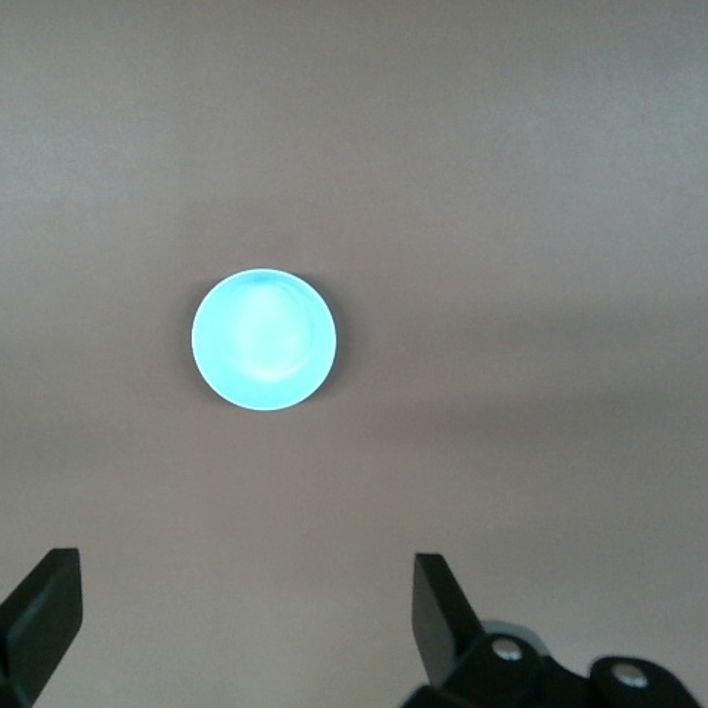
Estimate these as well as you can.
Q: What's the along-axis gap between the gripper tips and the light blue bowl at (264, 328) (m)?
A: 0.357
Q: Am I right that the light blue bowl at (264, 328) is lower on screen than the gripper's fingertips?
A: no
